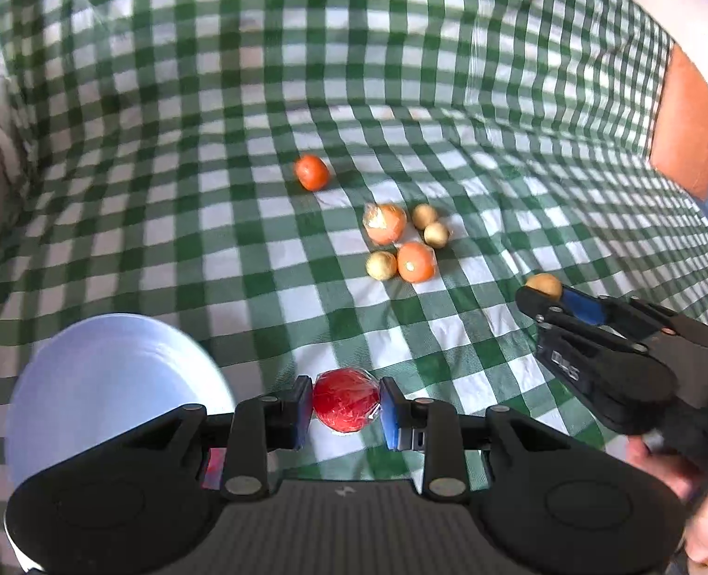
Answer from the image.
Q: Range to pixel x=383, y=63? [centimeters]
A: 44.1 centimeters
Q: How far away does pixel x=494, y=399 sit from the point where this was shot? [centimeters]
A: 25.4 centimeters
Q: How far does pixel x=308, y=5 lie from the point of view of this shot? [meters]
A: 0.353 meters
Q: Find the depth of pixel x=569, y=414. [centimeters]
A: 24.8 centimeters
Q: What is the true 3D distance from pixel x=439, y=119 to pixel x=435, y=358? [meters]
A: 0.375 meters
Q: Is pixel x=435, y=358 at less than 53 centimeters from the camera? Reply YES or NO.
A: YES
